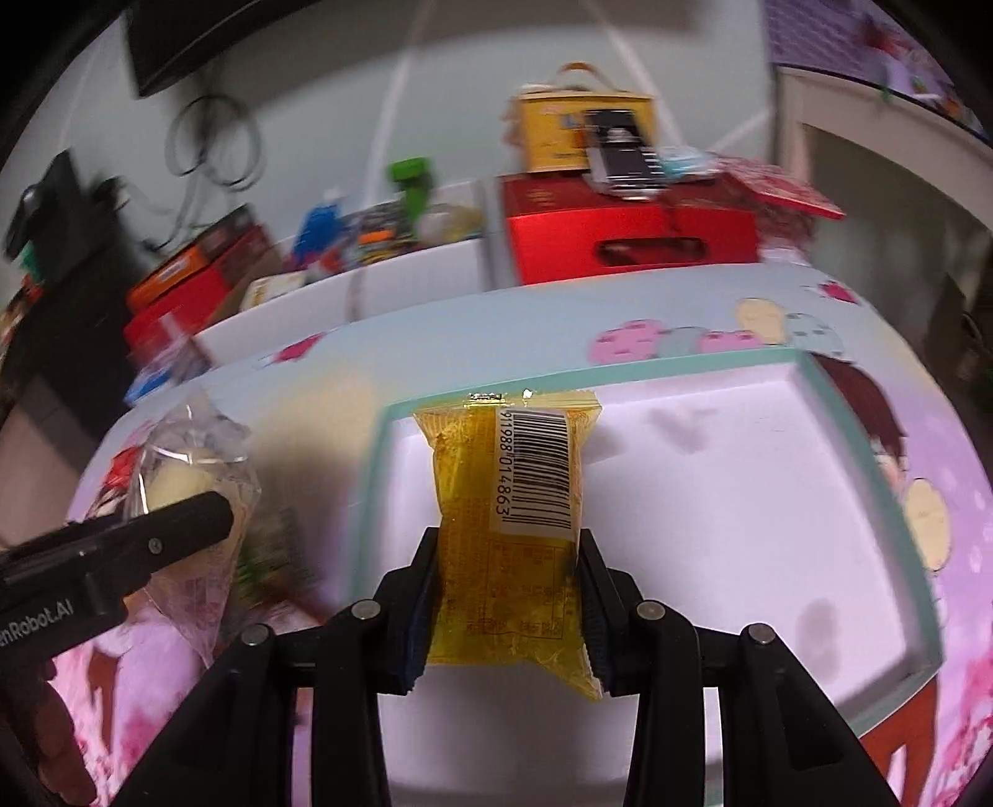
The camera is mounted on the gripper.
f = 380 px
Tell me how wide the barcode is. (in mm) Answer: 21 mm
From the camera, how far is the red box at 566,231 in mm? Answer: 386 mm
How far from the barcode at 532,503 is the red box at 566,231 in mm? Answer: 385 mm
